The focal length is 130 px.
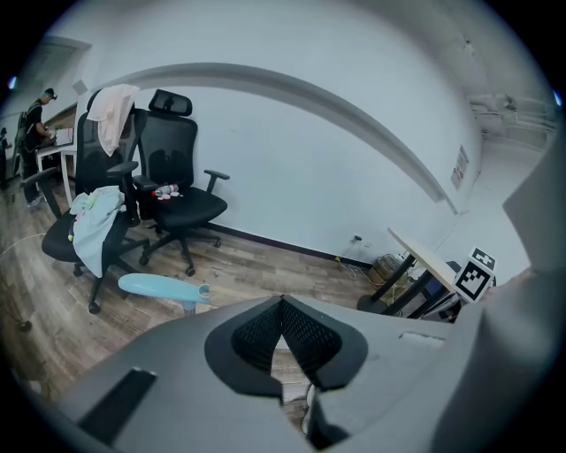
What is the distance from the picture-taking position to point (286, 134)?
37.66 inches

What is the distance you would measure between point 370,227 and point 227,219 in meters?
1.63

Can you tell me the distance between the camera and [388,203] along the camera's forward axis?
1.26 m

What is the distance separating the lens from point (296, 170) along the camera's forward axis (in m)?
1.10

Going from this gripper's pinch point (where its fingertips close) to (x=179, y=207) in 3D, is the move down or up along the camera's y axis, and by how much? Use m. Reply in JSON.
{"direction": "up", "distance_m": 0.189}

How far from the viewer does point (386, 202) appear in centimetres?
125.6

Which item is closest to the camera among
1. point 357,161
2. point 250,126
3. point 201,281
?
point 201,281

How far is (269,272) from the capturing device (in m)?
1.14

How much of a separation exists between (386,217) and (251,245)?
1.59 m

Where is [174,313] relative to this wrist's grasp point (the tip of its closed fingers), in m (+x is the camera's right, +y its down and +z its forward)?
(-0.634, 0.445, 0.464)

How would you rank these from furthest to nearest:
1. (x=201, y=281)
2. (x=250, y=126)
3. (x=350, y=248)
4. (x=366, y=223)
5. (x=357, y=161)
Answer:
(x=350, y=248)
(x=366, y=223)
(x=357, y=161)
(x=250, y=126)
(x=201, y=281)

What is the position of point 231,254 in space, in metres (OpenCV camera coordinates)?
(-0.464, 0.238, 1.170)

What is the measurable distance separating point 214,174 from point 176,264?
30.15 inches

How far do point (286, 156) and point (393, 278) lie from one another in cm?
152.7

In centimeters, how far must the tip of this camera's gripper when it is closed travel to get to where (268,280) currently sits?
103.1

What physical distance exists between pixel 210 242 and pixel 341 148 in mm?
1481

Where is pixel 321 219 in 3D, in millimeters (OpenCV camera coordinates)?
(412, -90, 1352)

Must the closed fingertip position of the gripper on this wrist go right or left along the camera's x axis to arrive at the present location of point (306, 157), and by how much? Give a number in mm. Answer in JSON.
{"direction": "right", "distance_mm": 202}

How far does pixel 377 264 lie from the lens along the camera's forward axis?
1.60 metres

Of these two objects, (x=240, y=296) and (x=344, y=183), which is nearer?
(x=240, y=296)

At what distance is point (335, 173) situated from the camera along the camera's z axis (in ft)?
3.67

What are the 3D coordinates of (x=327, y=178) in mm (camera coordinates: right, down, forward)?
(418, -460, 1140)

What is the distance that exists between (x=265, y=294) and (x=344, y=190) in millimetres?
1157

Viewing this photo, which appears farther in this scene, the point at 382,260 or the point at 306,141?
the point at 382,260

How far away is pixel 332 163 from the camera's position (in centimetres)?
107.3

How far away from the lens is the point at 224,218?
1319 mm

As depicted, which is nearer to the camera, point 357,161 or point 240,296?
point 240,296
